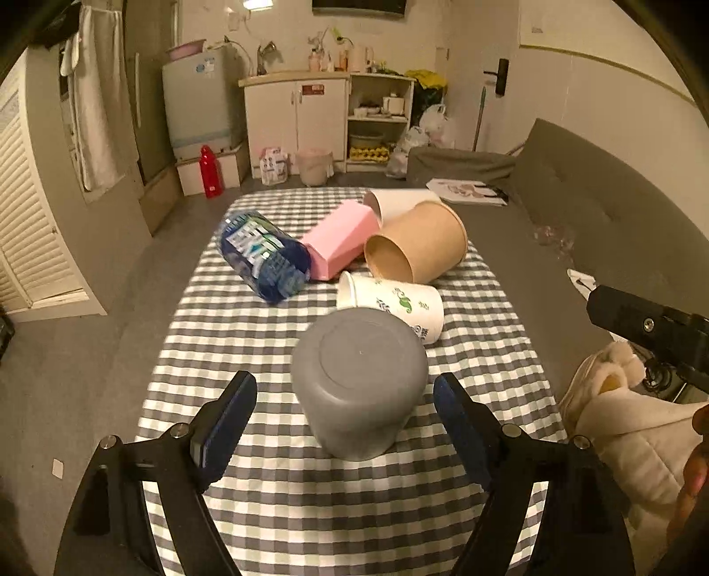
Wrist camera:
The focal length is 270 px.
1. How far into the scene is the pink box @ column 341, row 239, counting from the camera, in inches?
The camera is 11.4 inches from the pink box @ column 341, row 239.
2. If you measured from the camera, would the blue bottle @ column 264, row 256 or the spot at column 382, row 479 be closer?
The spot at column 382, row 479, by the look of it.
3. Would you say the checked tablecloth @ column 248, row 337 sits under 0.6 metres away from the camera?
yes
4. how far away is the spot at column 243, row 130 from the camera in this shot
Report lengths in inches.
Around 65.9 inches.
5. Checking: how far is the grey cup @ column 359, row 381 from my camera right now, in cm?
The camera is 11.9 centimetres from the grey cup @ column 359, row 381.
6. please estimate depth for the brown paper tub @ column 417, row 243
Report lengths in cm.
25.4 centimetres.
